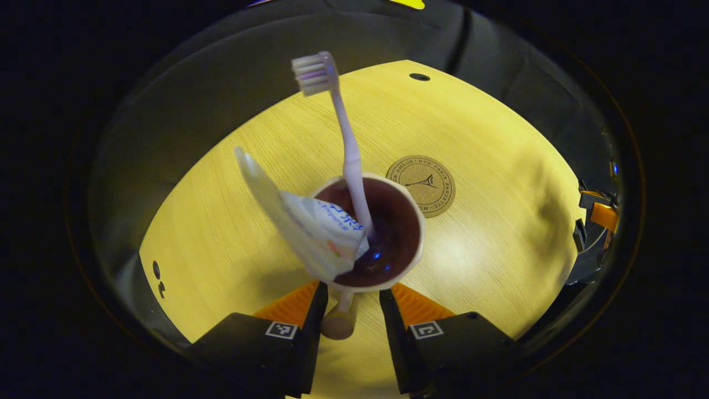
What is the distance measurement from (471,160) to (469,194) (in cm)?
6.9

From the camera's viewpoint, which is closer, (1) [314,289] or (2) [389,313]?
(2) [389,313]

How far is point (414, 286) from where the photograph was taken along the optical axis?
0.173 metres

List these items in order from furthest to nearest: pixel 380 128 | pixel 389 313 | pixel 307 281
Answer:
pixel 380 128 > pixel 307 281 > pixel 389 313

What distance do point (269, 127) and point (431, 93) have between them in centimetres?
34.5

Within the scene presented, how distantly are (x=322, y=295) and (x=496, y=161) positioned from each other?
1.077ft

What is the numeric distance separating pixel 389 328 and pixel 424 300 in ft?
0.111

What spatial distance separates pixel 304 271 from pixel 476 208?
0.236m

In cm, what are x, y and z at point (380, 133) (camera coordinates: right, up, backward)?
(4.1, 12.1, -24.8)

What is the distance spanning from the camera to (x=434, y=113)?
26.3 cm

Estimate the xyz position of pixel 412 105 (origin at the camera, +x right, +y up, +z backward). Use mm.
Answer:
(112, 209, -272)

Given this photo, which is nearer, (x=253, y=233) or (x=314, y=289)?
(x=314, y=289)

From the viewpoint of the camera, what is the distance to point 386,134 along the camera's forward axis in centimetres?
24.7

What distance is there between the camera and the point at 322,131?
0.257 meters

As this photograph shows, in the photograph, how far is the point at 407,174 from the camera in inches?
8.66

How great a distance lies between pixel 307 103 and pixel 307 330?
0.378m

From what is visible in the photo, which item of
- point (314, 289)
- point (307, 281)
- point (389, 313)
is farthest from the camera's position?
point (307, 281)

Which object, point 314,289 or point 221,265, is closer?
point 314,289

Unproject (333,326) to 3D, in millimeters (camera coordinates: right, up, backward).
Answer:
(-12, -88, -86)

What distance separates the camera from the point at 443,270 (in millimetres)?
176

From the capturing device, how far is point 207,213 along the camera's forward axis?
21.9 cm

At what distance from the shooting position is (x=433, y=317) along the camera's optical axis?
74 mm

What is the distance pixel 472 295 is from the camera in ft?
0.522
